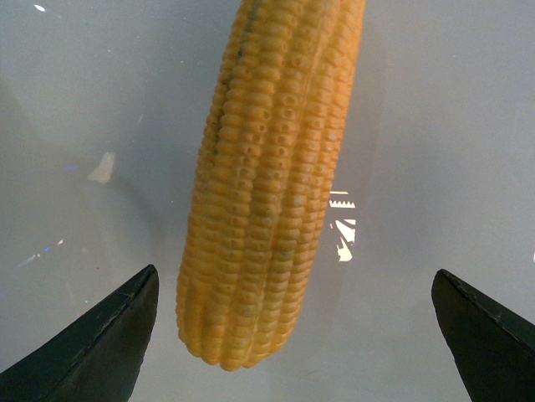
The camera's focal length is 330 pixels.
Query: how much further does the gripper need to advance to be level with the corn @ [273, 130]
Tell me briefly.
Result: About 0.020 m along the axis.
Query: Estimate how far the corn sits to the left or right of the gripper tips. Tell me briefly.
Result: Should be 0.006 m to the left.
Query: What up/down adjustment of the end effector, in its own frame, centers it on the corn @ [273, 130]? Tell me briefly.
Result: It's 0.040 m up.
